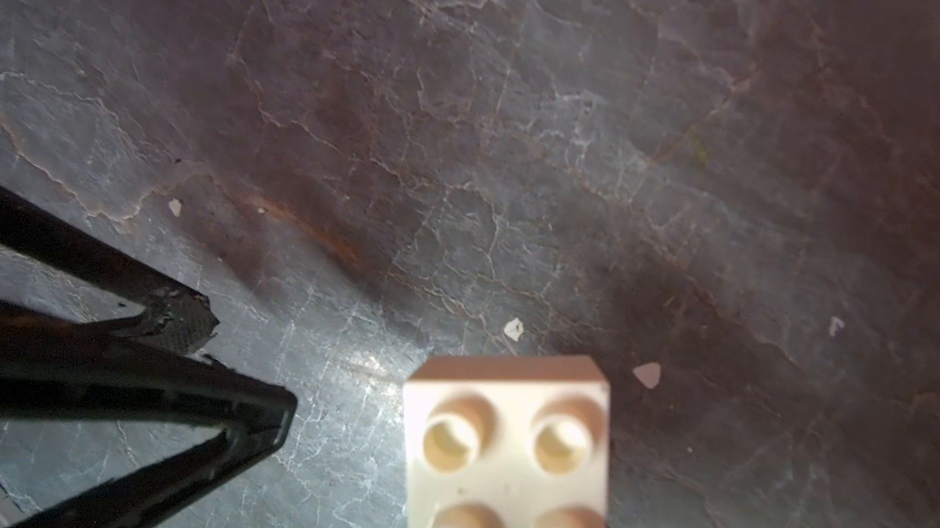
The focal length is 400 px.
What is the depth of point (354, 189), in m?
0.149
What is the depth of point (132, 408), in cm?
6.7
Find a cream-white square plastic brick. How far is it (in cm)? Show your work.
Position in the image: (504, 419)
Endpoints: (407, 474), (607, 474)
Apparent size = 607 - 407 = 200 px
Physical size: about 3.1 cm
Distance from the camera = focal length * physical size / apparent size = 400 * 3.1 / 200 = 6.2 cm
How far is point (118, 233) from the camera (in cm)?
16.4
